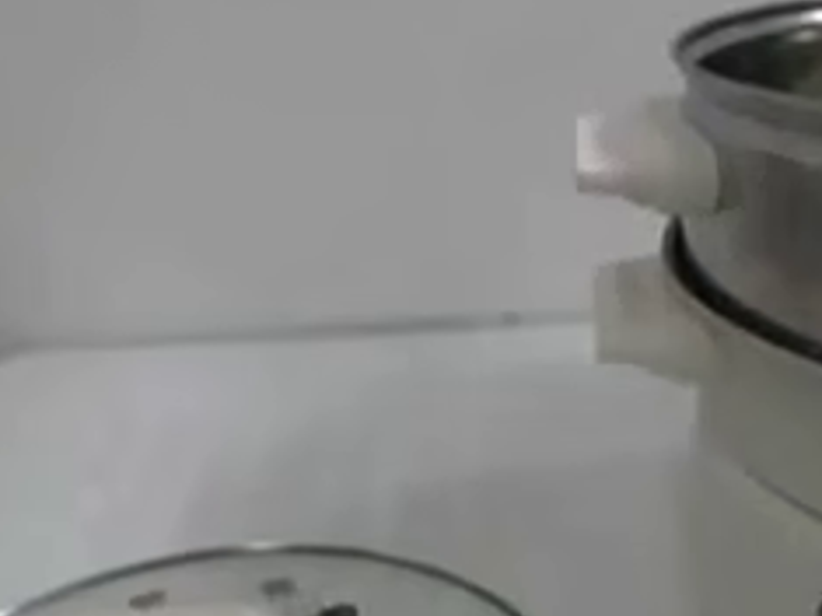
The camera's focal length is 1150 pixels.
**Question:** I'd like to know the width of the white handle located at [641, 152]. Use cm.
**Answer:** Just about 4.4 cm.

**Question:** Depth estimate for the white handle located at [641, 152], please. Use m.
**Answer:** Estimated at 0.366 m.

